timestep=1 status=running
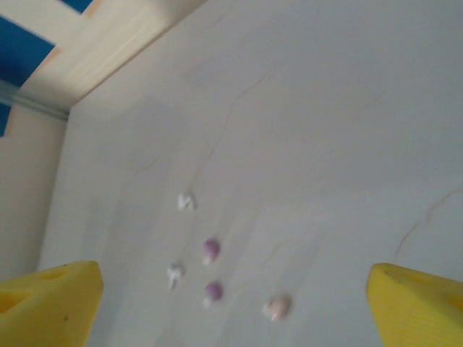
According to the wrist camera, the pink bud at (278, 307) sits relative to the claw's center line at 6.8 inches down.
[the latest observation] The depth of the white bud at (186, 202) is 15.7 inches.
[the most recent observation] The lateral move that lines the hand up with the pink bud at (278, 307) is 1.8 inches right.
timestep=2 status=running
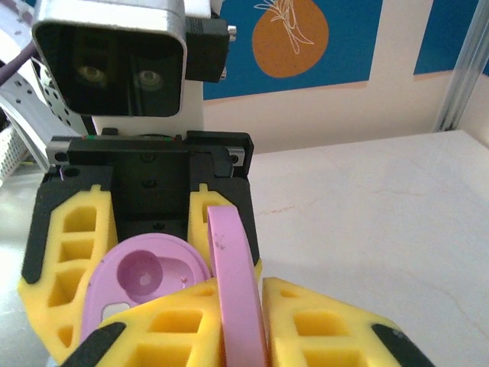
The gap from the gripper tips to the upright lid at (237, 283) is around 1.1 inches.
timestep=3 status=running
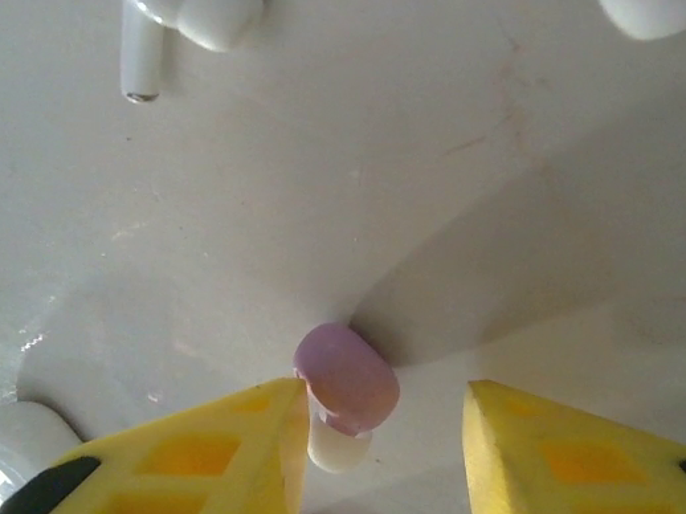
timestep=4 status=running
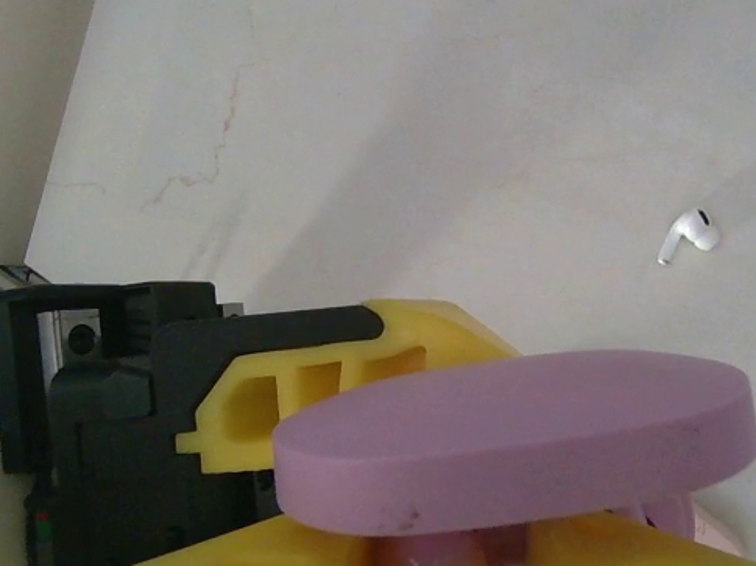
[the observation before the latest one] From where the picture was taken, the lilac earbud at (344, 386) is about 3.7 inches away.
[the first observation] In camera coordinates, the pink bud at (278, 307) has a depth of 11.1 inches.
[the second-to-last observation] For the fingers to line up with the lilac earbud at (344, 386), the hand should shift 0.3 inches left.
